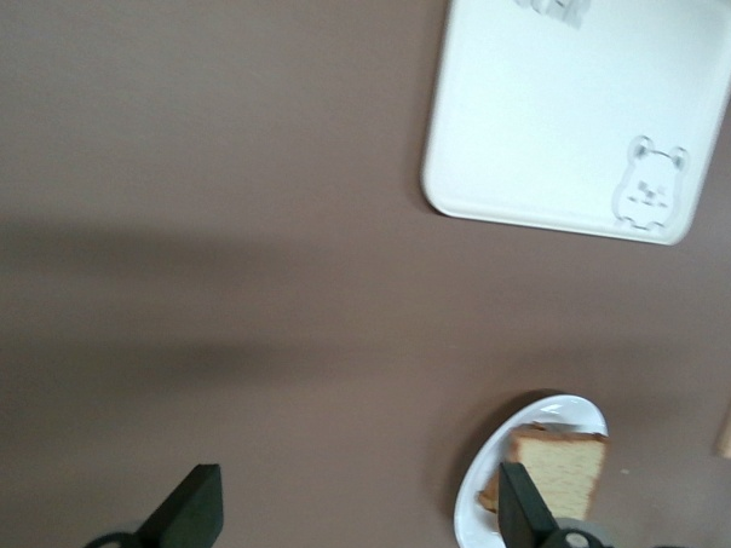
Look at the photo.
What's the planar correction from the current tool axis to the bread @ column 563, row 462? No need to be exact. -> right by 19 cm / down by 14 cm
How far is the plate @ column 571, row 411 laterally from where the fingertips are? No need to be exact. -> right by 22 cm
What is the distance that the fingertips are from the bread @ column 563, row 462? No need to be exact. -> 40 cm
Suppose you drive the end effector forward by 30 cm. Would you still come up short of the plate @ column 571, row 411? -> yes
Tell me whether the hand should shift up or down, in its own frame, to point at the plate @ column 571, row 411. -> down
